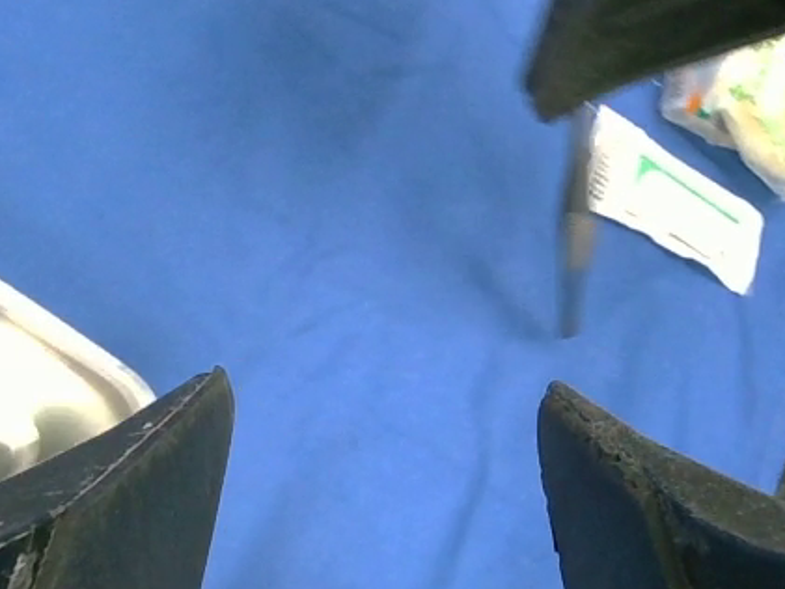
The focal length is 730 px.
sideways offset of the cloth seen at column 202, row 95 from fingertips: left by 76 millimetres
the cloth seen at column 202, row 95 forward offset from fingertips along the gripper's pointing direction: 175 millimetres
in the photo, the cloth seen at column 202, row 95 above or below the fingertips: above
